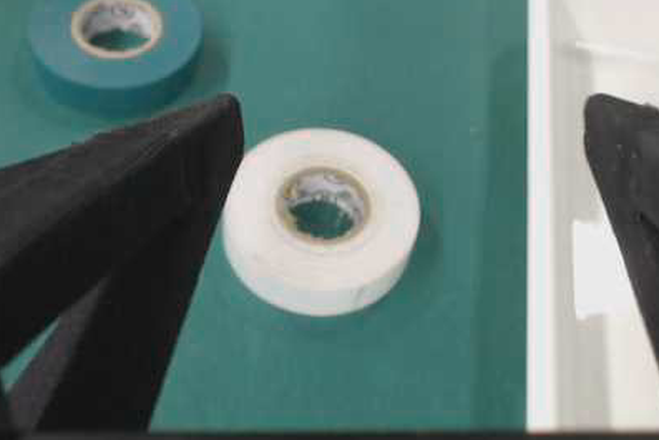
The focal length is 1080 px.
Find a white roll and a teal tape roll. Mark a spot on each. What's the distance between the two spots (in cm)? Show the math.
White roll: pixel (322, 210), depth ≈ 42.7 cm
Teal tape roll: pixel (117, 39), depth ≈ 46.7 cm
Gap across the image ≈ 11.6 cm
Depth gap = 46.7 - 42.7 = 4.0 cm
Total distance = √(gap across the image² + depth gap²) = √(11.6² + 4.0²) = 12.3 cm
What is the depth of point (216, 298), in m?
0.395
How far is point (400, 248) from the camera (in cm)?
40.4
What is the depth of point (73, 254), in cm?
9.9
